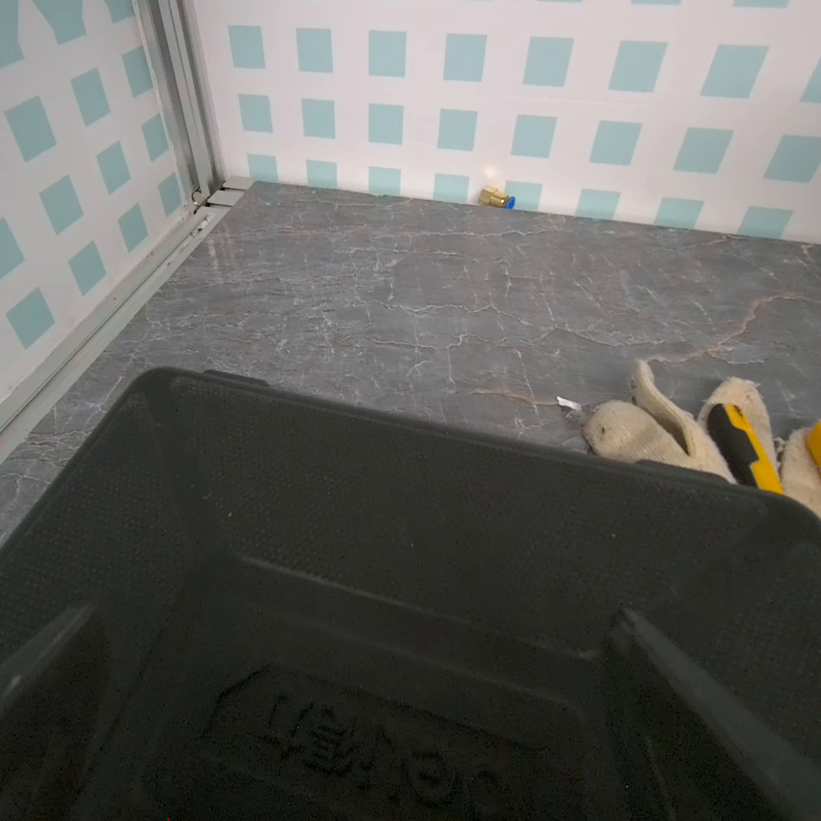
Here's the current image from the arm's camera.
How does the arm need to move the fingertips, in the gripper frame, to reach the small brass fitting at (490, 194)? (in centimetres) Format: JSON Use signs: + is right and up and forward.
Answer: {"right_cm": 11.9, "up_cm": 0.3, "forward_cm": 37.6}
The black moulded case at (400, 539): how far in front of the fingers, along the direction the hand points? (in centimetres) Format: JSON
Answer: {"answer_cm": 4.2}
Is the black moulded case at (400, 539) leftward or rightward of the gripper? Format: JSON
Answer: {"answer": "right"}
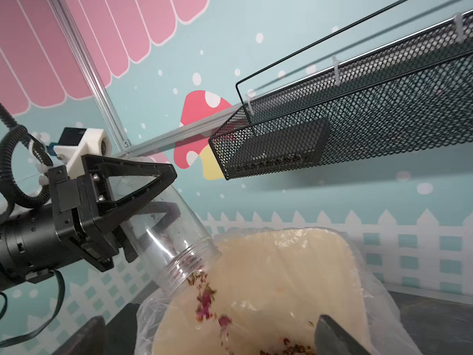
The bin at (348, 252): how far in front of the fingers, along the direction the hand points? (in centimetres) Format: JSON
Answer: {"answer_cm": 14.9}
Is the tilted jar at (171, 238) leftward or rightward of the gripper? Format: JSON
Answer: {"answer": "left"}
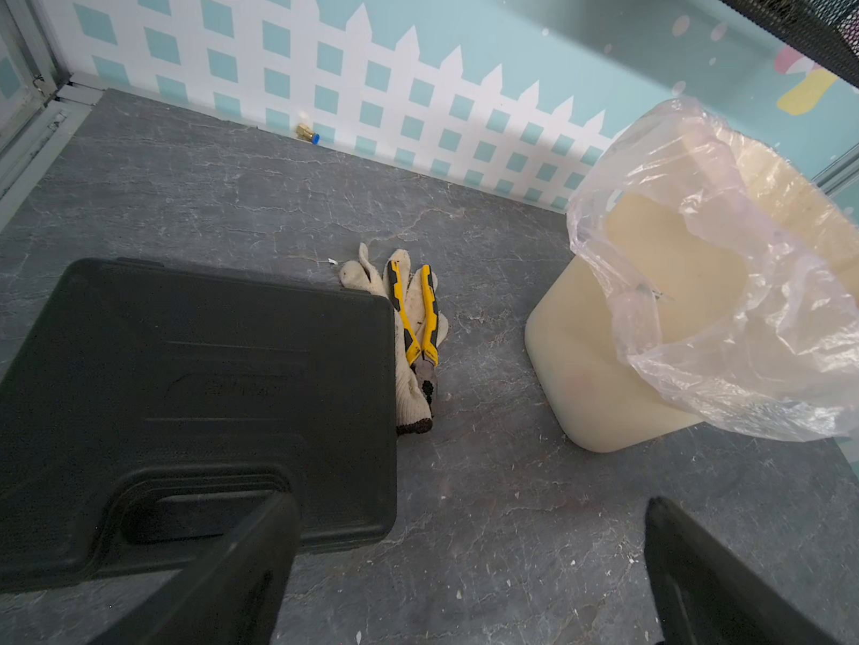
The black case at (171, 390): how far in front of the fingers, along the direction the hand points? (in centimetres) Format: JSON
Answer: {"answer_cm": 12.2}
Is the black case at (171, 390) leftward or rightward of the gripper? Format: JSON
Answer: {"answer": "left"}
